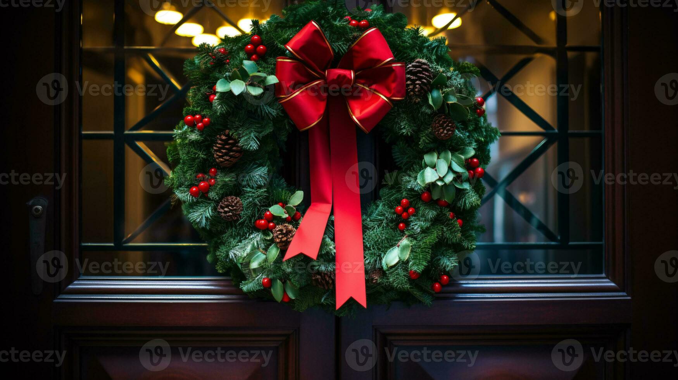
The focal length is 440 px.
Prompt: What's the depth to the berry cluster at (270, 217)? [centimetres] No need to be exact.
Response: around 78 centimetres

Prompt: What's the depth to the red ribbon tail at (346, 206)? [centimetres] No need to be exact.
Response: around 81 centimetres

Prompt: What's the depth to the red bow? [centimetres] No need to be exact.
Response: around 83 centimetres

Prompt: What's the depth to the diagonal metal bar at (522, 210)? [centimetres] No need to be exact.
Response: around 95 centimetres

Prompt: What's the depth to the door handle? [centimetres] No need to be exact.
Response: around 87 centimetres

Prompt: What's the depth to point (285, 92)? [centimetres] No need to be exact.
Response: around 77 centimetres

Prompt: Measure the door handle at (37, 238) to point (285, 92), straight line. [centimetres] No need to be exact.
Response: around 58 centimetres

